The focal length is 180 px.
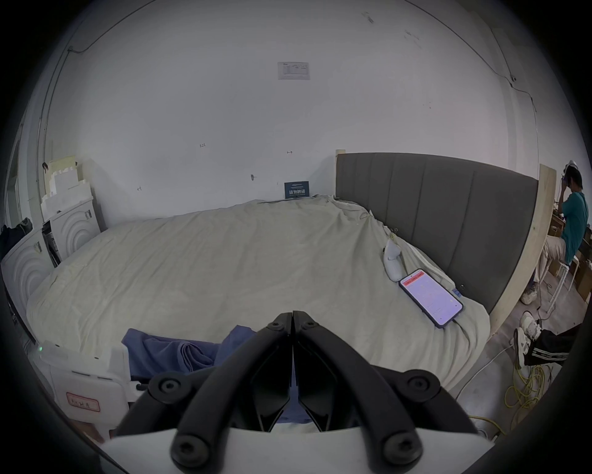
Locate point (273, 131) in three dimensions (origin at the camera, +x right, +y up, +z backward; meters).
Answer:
(-0.152, 0.715, -1.046)

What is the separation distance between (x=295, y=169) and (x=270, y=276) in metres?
0.941

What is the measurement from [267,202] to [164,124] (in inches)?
39.80

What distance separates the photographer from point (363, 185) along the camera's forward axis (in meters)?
0.751

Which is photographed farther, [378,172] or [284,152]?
[284,152]

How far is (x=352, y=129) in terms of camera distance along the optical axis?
1.098 meters

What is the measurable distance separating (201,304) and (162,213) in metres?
1.202

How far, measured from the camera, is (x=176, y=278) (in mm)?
425

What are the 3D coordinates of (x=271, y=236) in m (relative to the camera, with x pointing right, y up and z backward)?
(-0.089, 0.003, -0.620)

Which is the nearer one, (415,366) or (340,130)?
(415,366)

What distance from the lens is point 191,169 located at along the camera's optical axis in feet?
3.450

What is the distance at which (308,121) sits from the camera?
1043mm

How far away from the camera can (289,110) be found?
995mm

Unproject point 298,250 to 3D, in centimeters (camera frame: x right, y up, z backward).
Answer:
(0.7, -3.9, -52.9)

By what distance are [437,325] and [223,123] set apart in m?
1.415

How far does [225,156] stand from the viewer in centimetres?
106.2

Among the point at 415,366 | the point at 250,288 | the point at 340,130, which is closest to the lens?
the point at 415,366

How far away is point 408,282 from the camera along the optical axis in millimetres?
358

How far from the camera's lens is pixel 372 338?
0.256 metres

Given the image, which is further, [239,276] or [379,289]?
[239,276]

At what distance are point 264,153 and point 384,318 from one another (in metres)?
1.158

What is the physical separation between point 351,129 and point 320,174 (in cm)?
42.7

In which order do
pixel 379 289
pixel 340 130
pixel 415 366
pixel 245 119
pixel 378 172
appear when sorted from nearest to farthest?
pixel 415 366
pixel 379 289
pixel 378 172
pixel 245 119
pixel 340 130
